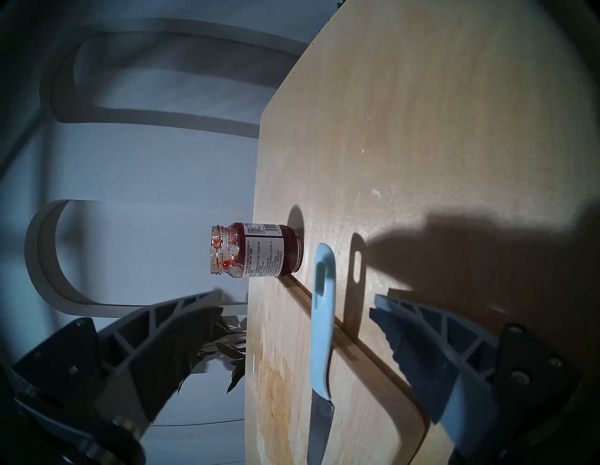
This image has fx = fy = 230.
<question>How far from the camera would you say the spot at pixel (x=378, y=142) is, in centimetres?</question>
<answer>13.4</answer>
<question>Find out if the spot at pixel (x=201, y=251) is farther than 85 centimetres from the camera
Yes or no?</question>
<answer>Yes</answer>
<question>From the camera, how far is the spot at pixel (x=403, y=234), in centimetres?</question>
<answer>11.4</answer>
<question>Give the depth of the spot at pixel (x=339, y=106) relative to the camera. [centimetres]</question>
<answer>17.9</answer>
